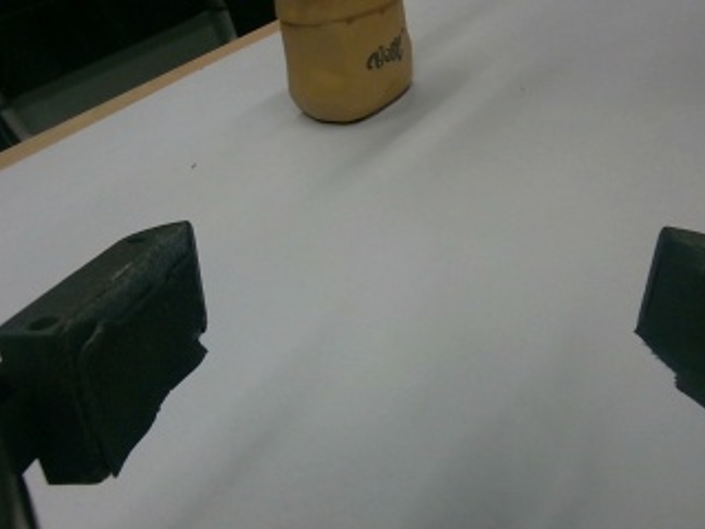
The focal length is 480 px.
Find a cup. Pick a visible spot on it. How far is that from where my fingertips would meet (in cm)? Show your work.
Where the fingertips would meet: pixel (430, 273), depth ≈ 11.2 cm
Cup: pixel (346, 56), depth ≈ 27.3 cm
Forward = object depth - fingertip depth = 27.3 - 11.2 = 16.1 cm
Right of the fingertips ≈ -3.3 cm
Down from the fingertips ≈ -12.1 cm
Total distance = sqrt(forward^2 + right^2 + down^2) = sqrt(16.1^2 + (-3.3)^2 + (-12.1)^2) = 20.4 cm
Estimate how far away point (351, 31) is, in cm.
26.7
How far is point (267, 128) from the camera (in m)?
0.318
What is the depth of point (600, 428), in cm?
13.9
